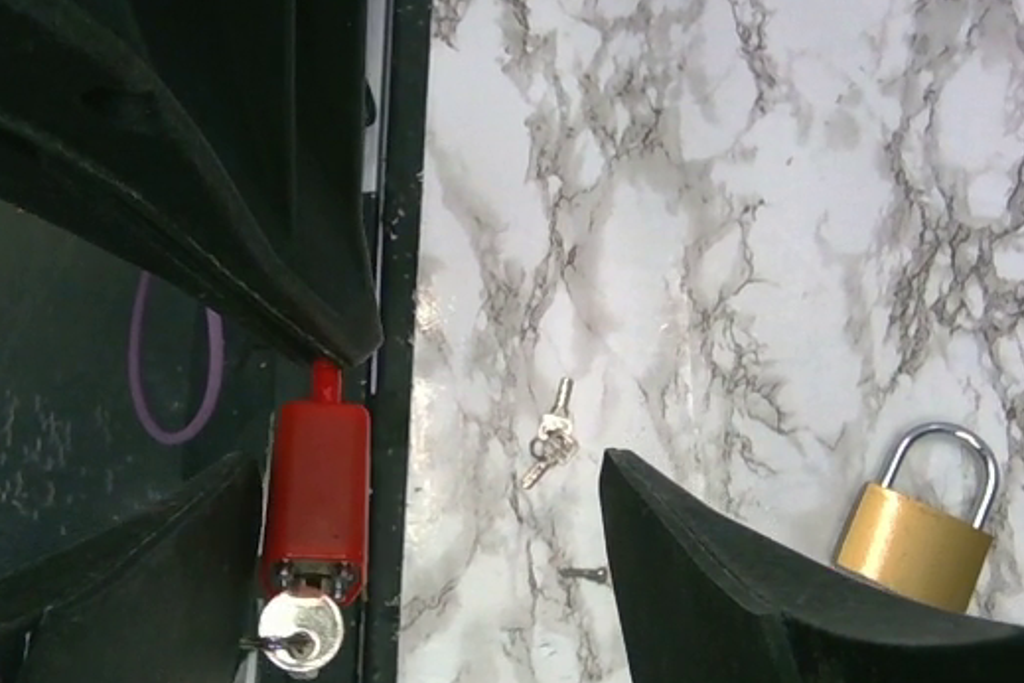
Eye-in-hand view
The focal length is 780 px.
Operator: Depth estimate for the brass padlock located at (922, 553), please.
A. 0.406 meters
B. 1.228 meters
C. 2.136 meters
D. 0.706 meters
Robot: A.
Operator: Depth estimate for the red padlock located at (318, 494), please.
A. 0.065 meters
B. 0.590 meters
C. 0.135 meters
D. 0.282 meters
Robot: C.
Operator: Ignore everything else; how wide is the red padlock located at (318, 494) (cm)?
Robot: 1.7 centimeters
